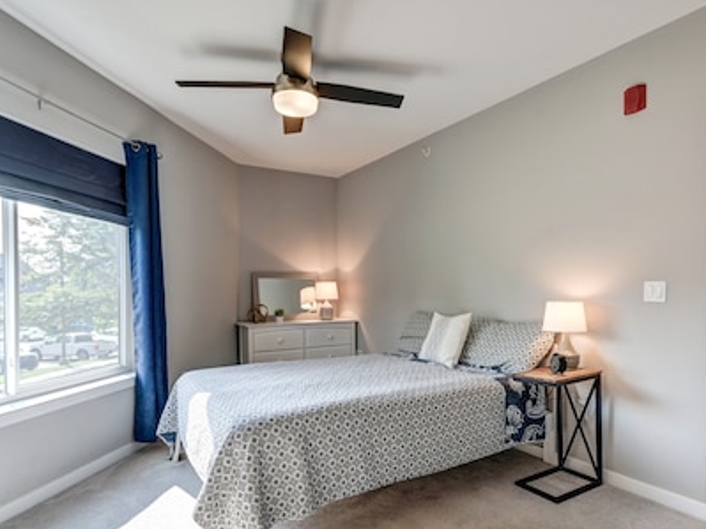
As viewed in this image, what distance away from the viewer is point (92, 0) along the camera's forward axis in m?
2.48

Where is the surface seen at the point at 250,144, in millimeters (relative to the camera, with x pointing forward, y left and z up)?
(4582, 934, 1106)

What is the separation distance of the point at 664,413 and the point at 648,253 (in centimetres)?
89

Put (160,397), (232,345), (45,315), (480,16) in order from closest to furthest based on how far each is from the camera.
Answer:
(480,16) < (45,315) < (160,397) < (232,345)

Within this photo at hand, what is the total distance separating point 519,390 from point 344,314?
3009 mm

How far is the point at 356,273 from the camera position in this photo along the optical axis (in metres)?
5.38

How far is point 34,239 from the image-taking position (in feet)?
9.57

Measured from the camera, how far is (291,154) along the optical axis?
4.90 meters

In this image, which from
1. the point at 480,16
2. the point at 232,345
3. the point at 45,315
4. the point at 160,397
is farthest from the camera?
the point at 232,345

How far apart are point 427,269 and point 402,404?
2.09m

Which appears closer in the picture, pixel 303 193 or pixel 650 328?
pixel 650 328

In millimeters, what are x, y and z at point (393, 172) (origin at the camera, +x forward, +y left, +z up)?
(4770, -423, 903)

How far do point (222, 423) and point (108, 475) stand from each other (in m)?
1.49

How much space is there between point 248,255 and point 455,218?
237 cm

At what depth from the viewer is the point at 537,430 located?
285 centimetres

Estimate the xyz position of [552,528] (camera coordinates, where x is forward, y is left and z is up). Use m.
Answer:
(2.21, -0.99, -1.30)

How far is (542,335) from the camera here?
3.01 meters

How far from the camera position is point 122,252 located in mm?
3626

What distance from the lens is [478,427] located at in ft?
8.62

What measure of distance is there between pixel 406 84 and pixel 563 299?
70.9 inches

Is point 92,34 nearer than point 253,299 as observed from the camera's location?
Yes

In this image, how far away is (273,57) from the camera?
116 inches

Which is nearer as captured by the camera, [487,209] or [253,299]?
[487,209]
